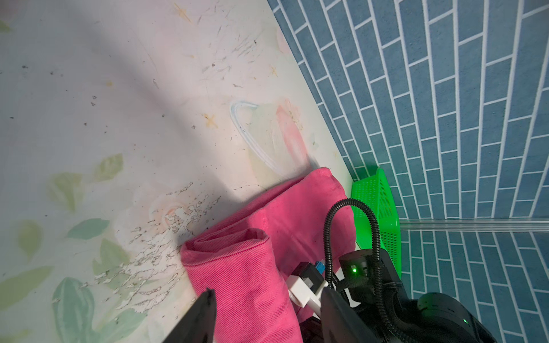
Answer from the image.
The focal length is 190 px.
[INFO] measured fingertip distance to the cloth at (241,260): 0.11 m
